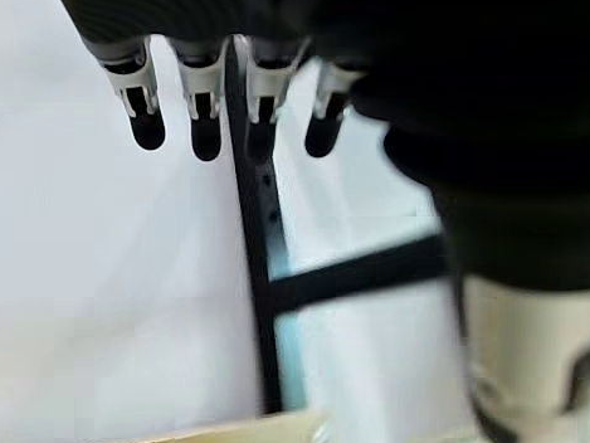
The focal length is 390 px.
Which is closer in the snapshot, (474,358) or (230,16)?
(230,16)

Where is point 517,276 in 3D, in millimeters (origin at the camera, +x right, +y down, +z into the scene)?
(33, 8, 61)

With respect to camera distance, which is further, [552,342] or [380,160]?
[380,160]

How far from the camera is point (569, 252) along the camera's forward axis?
6.8 centimetres

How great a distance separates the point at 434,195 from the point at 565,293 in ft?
0.124

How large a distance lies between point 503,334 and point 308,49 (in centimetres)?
5.9

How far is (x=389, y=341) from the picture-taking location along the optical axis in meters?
0.232

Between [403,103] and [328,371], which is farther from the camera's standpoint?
[328,371]

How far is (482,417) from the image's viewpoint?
0.371ft

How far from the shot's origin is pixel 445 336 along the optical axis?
221 mm

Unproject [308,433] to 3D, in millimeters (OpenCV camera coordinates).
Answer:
(6, 97, 180)

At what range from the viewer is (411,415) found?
0.730 ft

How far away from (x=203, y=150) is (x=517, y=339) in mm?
136

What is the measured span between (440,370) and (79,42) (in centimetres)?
27.2

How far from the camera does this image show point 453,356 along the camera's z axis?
22.1 centimetres

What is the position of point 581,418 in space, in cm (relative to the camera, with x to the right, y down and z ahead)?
(7.9, 5.4, 11.4)

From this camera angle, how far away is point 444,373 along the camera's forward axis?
0.220 m

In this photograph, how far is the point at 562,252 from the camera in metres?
0.066

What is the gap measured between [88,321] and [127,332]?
0.059ft

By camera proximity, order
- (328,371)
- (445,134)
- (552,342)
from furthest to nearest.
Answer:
(328,371) > (552,342) > (445,134)

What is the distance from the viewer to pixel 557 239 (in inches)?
2.23

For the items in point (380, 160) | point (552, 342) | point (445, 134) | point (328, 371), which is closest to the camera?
point (445, 134)

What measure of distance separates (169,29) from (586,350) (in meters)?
0.106
